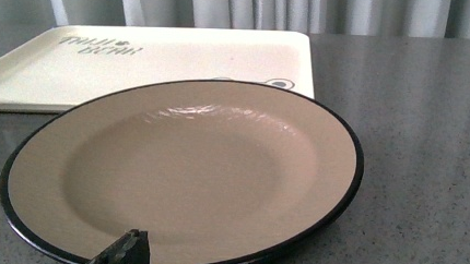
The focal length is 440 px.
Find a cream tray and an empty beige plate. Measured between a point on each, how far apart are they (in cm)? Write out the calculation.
Cream tray: at (128, 64), depth ≈ 56.3 cm
Empty beige plate: at (194, 169), depth ≈ 32.5 cm
Offset in the image plane ≈ 18.2 cm
Depth offset = 56.3 - 32.5 = 23.8 cm
Straight-line distance = √(offset in the image plane² + depth offset²) = √(18.2² + 23.8²) = 30.0 cm
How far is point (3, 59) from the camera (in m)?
0.535
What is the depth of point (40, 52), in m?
0.595
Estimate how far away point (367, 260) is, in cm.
27.2
